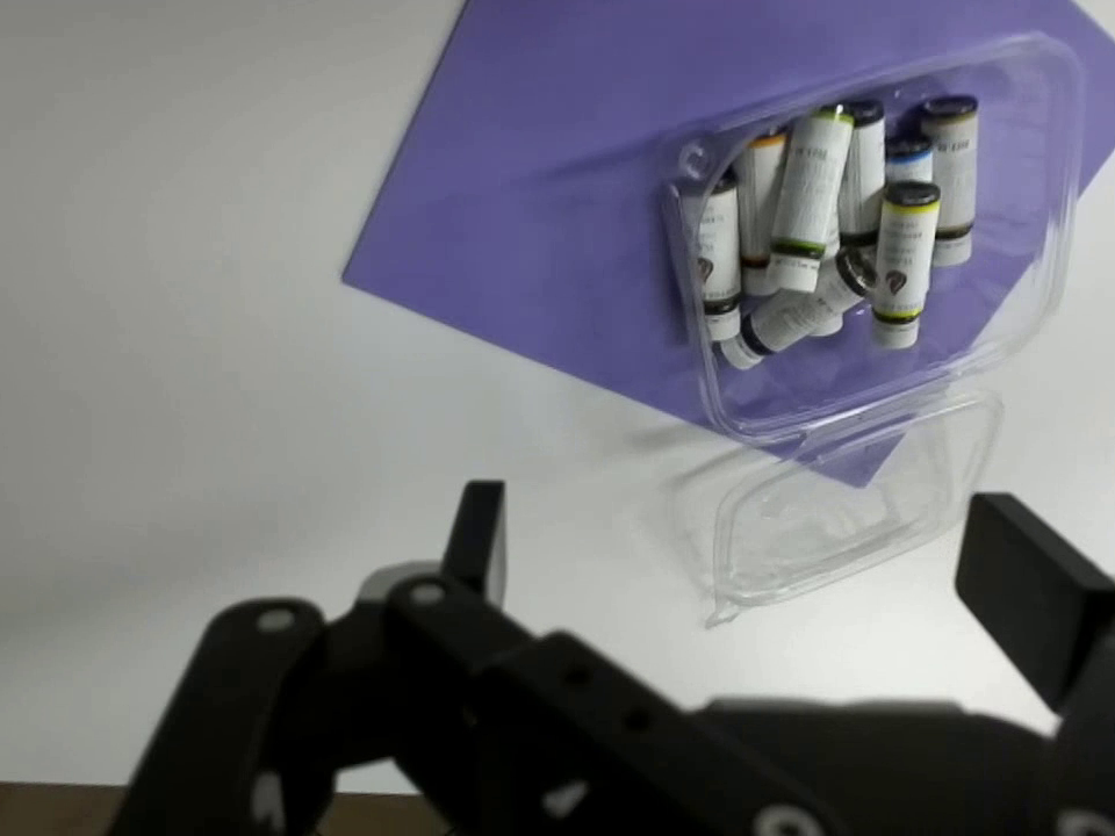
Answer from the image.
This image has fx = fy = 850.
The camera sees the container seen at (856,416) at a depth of 477 millimetres.
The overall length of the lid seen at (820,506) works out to 195 millimetres.
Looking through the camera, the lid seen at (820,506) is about 506 millimetres away.
